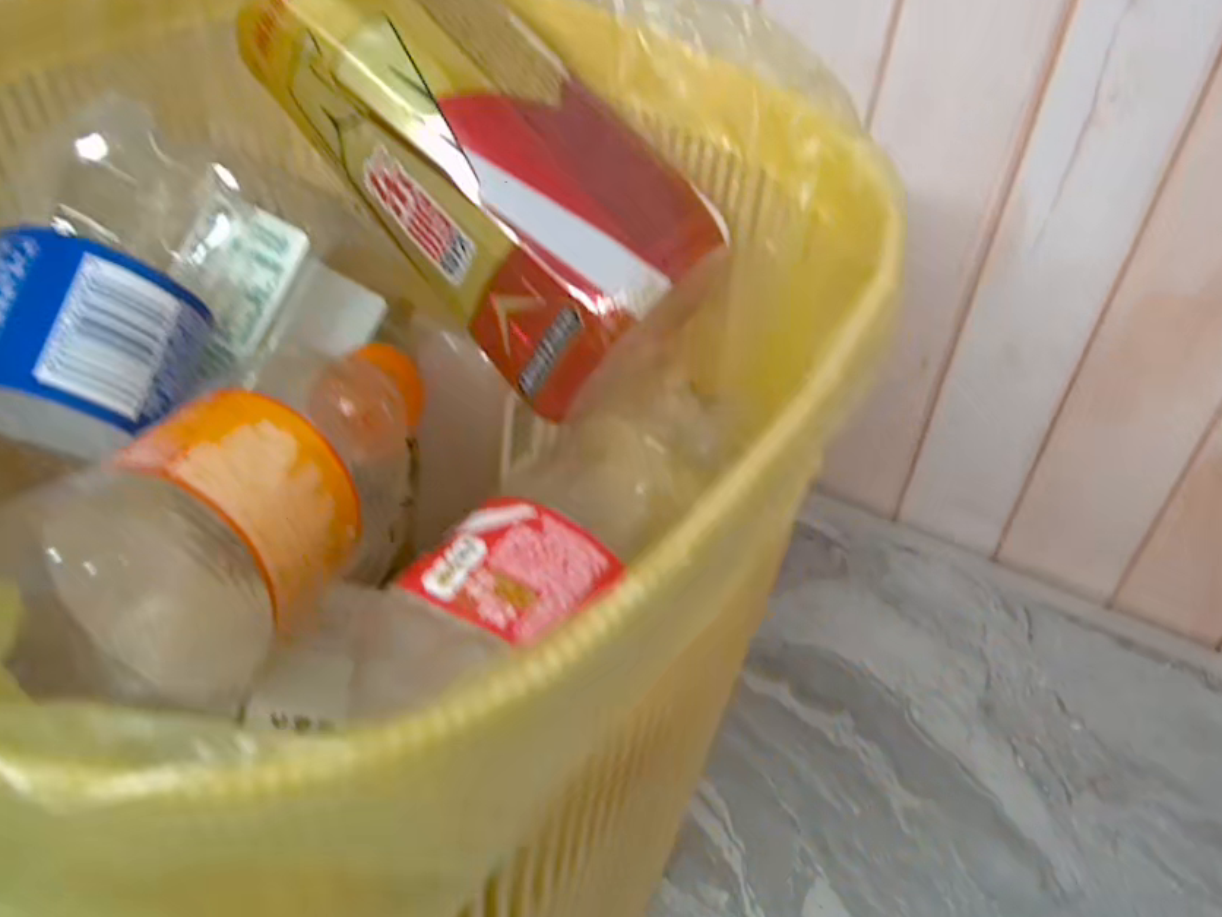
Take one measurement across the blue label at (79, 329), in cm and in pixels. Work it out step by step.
Physical size ≈ 3.9 cm
Opposite edges: (57, 402), (106, 247)
Apparent size = √((106 - 57)² + (402 - 247)²) = 163 px
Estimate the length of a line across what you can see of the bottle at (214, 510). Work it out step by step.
Physical size ≈ 5.4 cm
Opposite edges: (153, 427), (298, 625)
Apparent size = √((298 - 153)² + (625 - 427)²) = 245 px
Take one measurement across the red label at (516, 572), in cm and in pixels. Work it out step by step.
Physical size ≈ 3.1 cm
Opposite edges: (466, 620), (571, 521)
Apparent size = √((571 - 466)² + (620 - 521)²) = 144 px
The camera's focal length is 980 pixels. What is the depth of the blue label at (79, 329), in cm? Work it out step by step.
Distance from the camera = focal length × physical size / apparent size = 980 × 3.9 / 163 = 23.4 cm
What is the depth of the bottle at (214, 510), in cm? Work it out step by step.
Distance from the camera = focal length × physical size / apparent size = 980 × 5.4 / 245 = 21.6 cm
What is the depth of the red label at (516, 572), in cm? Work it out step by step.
Distance from the camera = focal length × physical size / apparent size = 980 × 3.1 / 144 = 21.1 cm
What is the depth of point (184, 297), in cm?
26.9
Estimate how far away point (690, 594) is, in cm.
16.4
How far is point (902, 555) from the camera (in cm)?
57.5
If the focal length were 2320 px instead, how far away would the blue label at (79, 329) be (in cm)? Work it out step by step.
Distance from the camera = focal length × physical size / apparent size = 2320 × 3.9 / 163 = 55.5 cm
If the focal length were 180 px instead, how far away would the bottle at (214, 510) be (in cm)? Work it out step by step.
Distance from the camera = focal length × physical size / apparent size = 180 × 5.4 / 245 = 4.0 cm
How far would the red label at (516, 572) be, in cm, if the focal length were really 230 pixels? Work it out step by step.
Distance from the camera = focal length × physical size / apparent size = 230 × 3.1 / 144 = 5.0 cm
